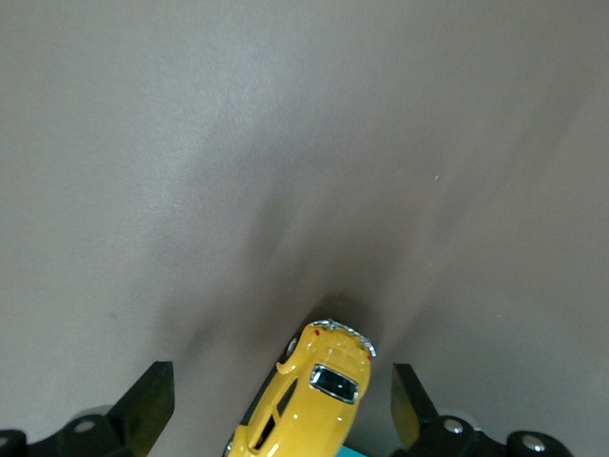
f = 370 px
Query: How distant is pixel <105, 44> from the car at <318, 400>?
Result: Estimated: 19.3 centimetres.
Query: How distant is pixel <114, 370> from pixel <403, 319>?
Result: Estimated: 15.9 centimetres.
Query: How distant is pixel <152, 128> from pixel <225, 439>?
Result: Estimated: 17.2 centimetres.
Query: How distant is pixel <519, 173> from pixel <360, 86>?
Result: Estimated: 10.3 centimetres.
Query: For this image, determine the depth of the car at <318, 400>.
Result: 16.8 centimetres or so.
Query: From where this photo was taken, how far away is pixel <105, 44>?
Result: Estimated at 17.2 centimetres.
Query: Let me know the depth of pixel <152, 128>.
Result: I'd say 17.9 centimetres.
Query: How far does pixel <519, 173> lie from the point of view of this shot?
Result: About 20.7 centimetres from the camera.
